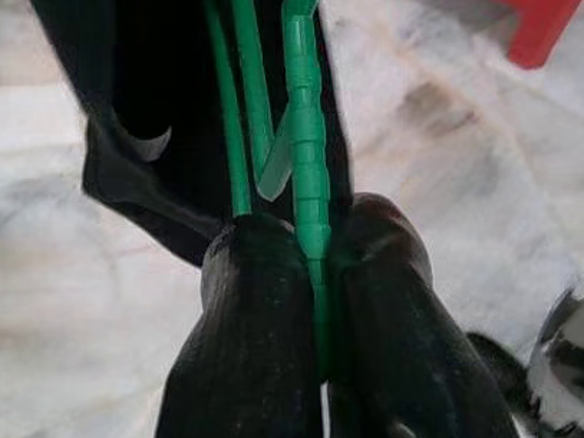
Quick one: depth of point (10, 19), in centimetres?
It's about 93.4 centimetres away.
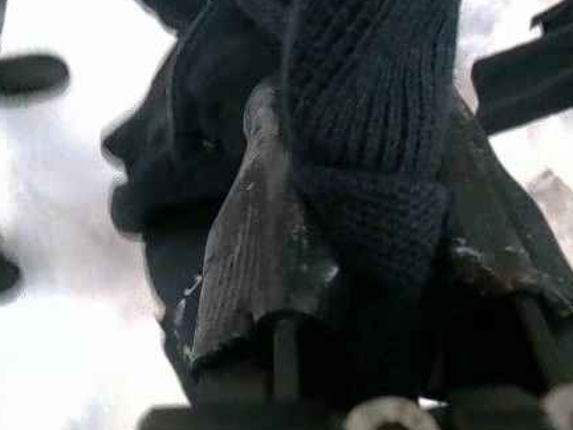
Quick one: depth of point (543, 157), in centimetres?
It's about 103.6 centimetres away.
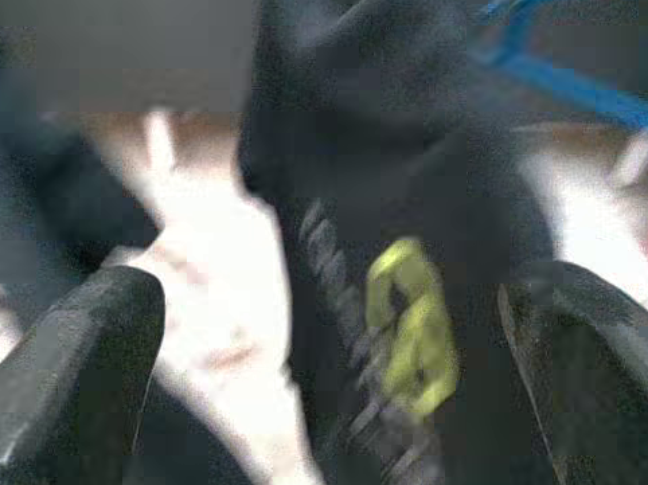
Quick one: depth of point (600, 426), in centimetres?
It's about 7.3 centimetres away.
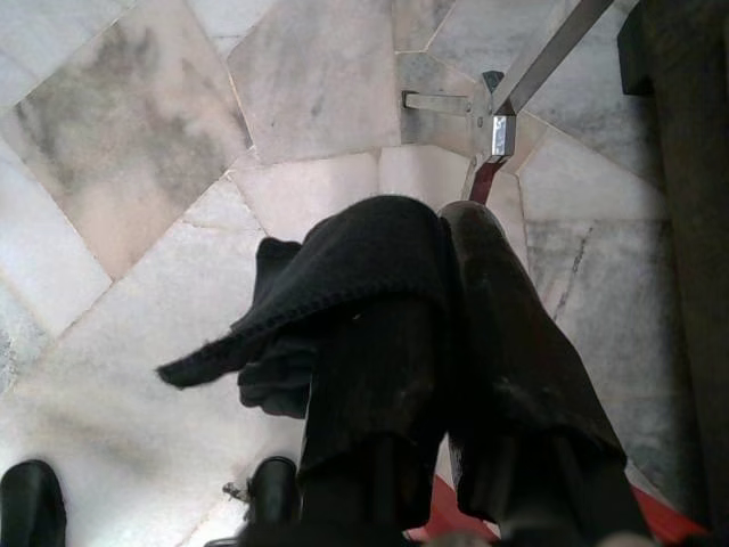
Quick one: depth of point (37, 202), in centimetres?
It's about 67.6 centimetres away.
